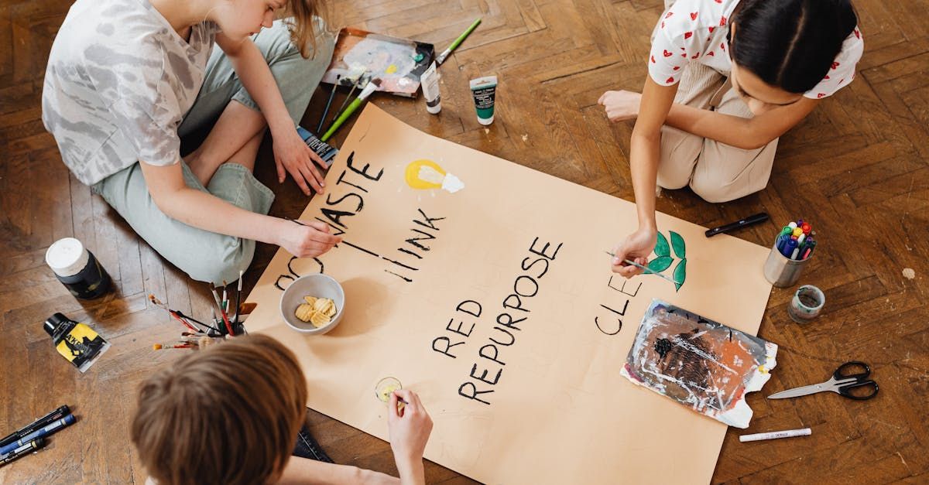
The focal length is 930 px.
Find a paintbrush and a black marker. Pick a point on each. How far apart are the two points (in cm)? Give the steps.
Paintbrush: pixel (645, 268), depth ≈ 178.5 cm
Black marker: pixel (738, 224), depth ≈ 186.4 cm
Gap in the image plane ≈ 22.0 cm
Depth gap = 186.4 − 178.5 = 7.9 cm
Straight-line distance = √(gap in the image plane² + depth gap²) = √(22.0² + 7.9²) = 23.4 cm
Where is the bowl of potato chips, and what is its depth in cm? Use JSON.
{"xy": [313, 304], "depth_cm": 178.4}
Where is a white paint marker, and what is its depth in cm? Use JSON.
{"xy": [776, 435], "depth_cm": 168.7}
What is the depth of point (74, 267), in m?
1.773
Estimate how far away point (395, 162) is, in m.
1.969
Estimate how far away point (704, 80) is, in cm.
189.7
